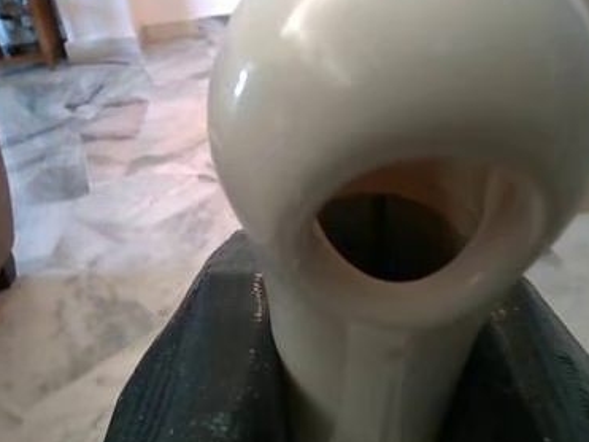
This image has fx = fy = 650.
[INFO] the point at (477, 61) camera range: 53 mm
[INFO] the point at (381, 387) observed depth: 63 mm
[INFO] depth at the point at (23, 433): 1123 mm
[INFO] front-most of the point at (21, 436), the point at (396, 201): the point at (396, 201)
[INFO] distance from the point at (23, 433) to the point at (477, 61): 1233 mm
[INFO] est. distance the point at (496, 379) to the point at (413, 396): 10 mm
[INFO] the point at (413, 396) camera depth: 65 mm
